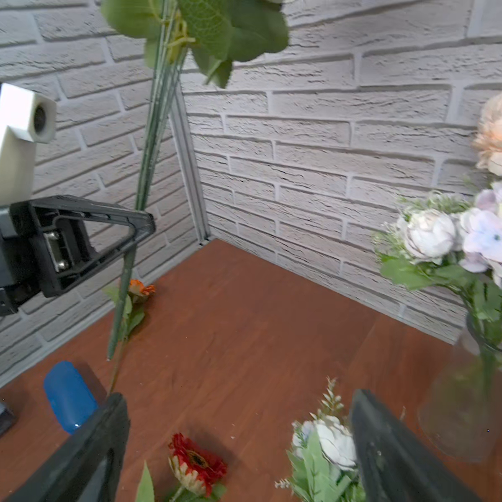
Along the gripper's pointing direction, the vase lies ahead of the fingertips by 0.15 meters.
With respect to the fingers, the vase is located on the right.
